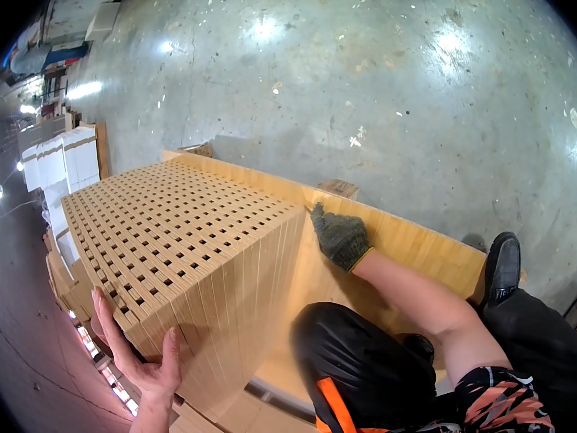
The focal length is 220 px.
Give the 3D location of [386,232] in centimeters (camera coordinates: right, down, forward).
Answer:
(19.5, 3.0, 41.0)

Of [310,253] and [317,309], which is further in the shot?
[310,253]

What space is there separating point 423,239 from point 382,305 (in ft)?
0.647

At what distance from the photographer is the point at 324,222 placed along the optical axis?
409 millimetres

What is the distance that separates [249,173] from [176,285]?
1.159ft

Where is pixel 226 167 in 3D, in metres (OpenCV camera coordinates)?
(-0.163, -0.131, 0.560)

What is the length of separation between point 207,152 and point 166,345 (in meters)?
0.672

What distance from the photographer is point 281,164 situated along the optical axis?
638 millimetres

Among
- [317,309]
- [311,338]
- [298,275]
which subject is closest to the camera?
[311,338]

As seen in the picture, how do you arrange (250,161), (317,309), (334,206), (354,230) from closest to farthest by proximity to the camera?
(317,309) → (354,230) → (334,206) → (250,161)

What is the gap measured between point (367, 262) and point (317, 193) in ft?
0.574

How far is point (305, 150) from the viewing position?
580mm

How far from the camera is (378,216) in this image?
1.337ft

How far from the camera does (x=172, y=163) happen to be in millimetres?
630

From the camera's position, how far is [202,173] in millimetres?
579

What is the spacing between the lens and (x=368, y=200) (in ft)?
1.807

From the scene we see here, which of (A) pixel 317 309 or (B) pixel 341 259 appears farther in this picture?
(B) pixel 341 259

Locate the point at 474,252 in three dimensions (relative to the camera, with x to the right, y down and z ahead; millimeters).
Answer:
(375, 65, 324)

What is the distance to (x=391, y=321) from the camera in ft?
1.532

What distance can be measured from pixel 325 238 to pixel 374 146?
0.897 ft

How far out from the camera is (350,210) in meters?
0.433

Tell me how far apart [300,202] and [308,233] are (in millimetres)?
75

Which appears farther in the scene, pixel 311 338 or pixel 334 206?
pixel 334 206
